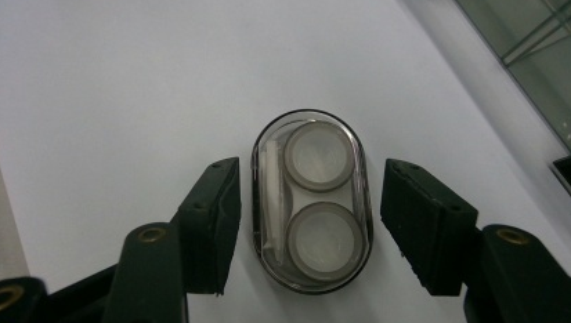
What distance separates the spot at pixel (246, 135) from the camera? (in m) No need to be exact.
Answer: approximately 0.13 m
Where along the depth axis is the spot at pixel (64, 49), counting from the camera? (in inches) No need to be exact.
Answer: approximately 6 in
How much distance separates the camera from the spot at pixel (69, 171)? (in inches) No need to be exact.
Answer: approximately 5 in
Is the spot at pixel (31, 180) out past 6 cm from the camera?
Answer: yes
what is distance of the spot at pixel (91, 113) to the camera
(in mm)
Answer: approximately 132 mm
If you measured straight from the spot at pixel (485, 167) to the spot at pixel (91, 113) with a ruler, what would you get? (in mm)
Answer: approximately 170 mm
